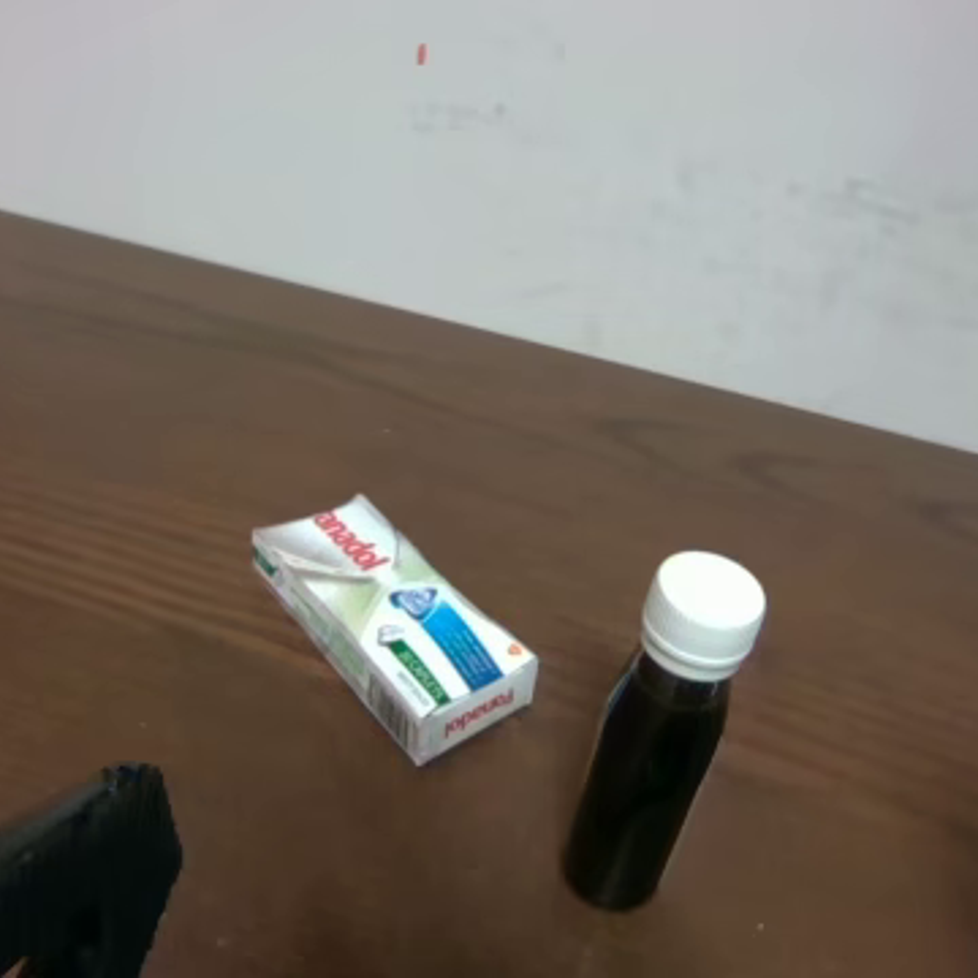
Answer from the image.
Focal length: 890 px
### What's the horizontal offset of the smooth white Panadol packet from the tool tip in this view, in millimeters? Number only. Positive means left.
+45

